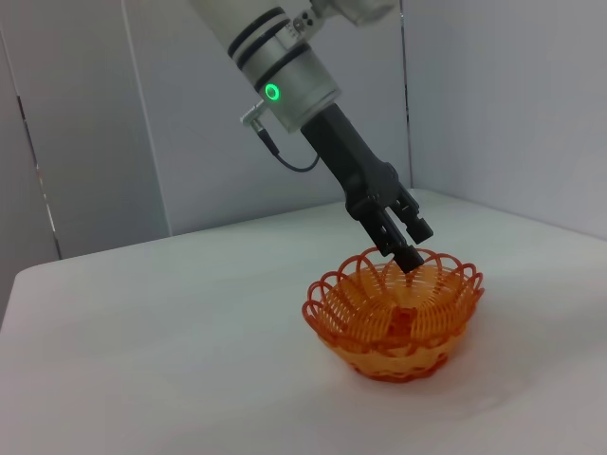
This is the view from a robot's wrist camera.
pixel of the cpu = No cpu in view
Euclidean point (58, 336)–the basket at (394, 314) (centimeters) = 30.5
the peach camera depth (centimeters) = Can't see any peach
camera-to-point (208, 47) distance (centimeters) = 78.4
